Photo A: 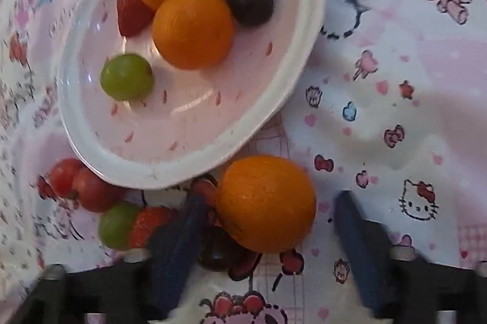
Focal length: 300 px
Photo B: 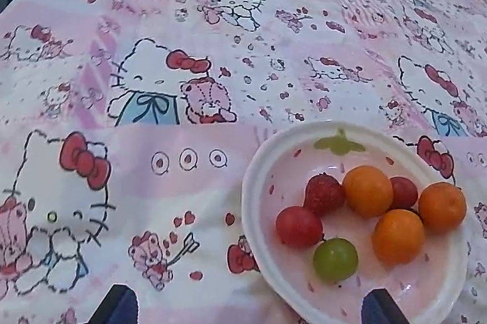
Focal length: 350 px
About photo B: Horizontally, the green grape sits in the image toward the right.
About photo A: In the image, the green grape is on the left.
